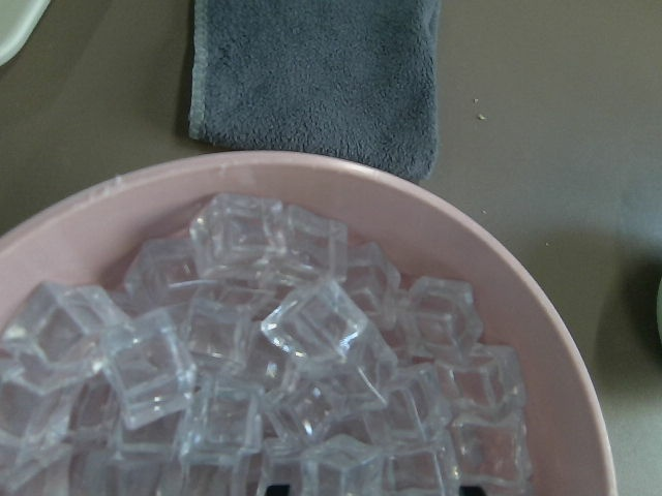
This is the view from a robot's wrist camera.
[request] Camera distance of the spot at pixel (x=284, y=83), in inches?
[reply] Approx. 9.0 in.
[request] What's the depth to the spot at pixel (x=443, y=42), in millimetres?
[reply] Approx. 275 mm.
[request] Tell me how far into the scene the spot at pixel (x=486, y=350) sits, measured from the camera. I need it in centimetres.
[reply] Approx. 17.0 cm.
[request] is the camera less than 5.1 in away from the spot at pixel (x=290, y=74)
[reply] No.
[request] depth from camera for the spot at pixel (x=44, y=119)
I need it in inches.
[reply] Approx. 8.0 in.
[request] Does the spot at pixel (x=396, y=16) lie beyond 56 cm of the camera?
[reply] No.
